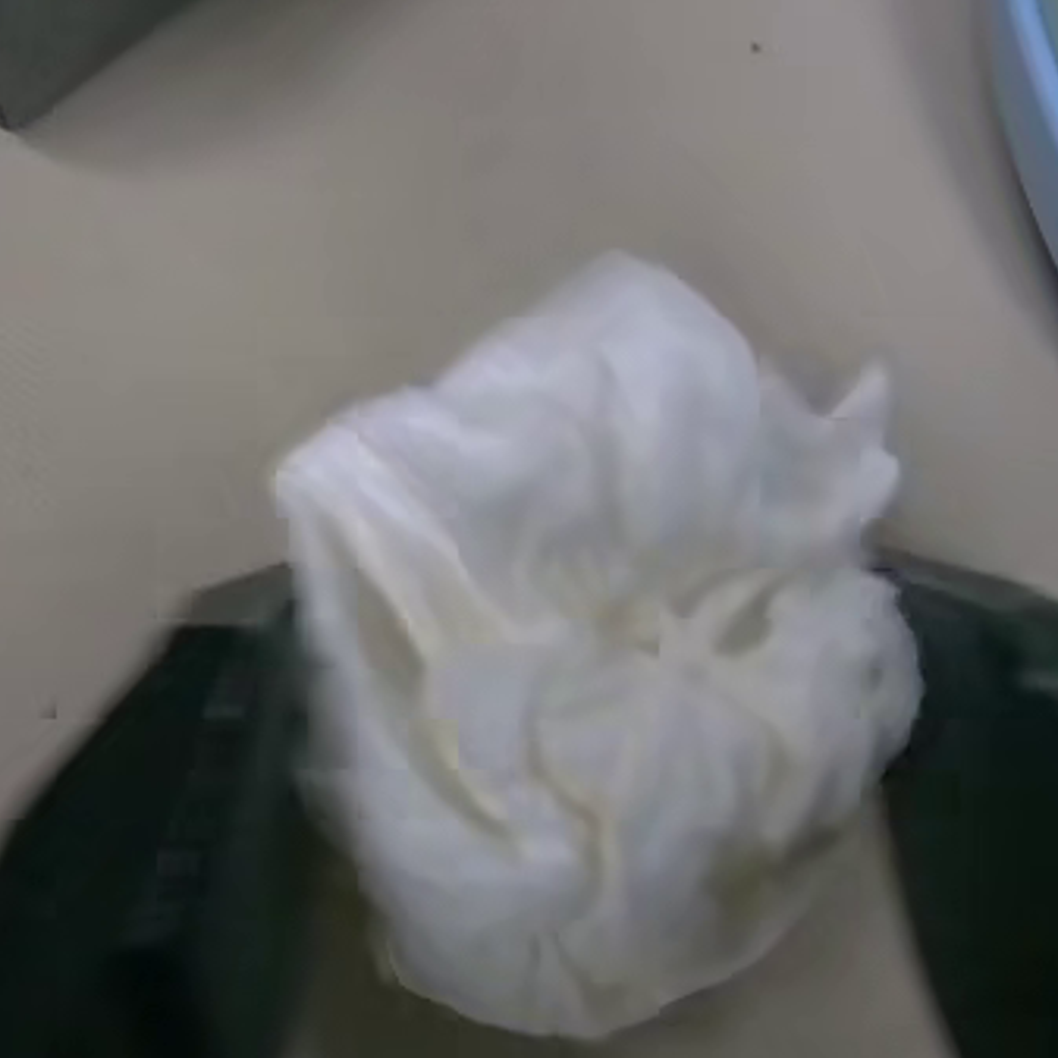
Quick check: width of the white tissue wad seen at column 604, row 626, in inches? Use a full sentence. The white tissue wad seen at column 604, row 626 has a width of 1.6 in.
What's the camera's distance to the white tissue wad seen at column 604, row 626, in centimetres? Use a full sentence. In this image, the depth of the white tissue wad seen at column 604, row 626 is roughly 8.3 cm.
